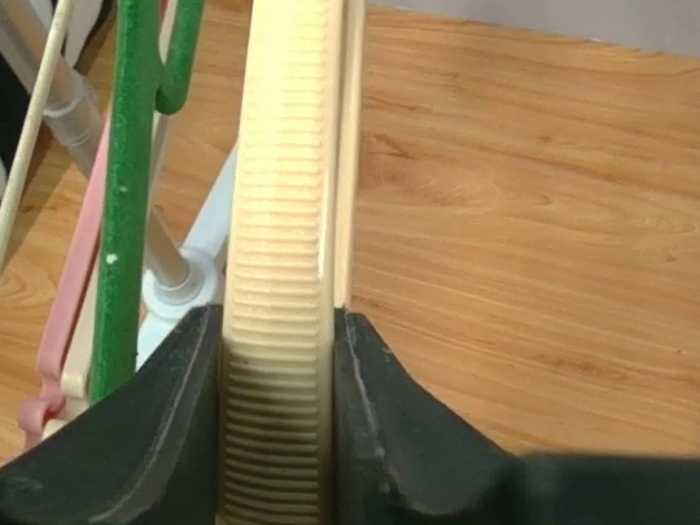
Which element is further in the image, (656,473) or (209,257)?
(209,257)

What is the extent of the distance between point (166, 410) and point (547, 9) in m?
0.622

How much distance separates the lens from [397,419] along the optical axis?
9.6cm

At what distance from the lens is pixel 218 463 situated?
11.9cm

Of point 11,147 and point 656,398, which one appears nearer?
point 656,398

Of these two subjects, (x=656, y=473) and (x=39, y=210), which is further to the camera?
(x=39, y=210)

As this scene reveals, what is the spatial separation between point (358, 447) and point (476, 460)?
1.3cm

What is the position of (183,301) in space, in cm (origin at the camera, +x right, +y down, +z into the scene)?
(-11.8, 2.7, 58.1)

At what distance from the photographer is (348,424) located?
0.349 feet

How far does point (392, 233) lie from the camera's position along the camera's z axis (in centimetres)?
61.5

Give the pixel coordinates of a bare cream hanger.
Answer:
[303, 65]

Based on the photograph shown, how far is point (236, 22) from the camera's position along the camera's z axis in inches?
28.68

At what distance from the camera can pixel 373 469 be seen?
0.081 meters

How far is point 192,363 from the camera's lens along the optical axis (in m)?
0.114

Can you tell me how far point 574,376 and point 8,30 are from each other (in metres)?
0.398

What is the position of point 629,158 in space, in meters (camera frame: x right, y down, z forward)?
(0.198, -0.075, 0.616)

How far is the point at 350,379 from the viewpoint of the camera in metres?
0.111
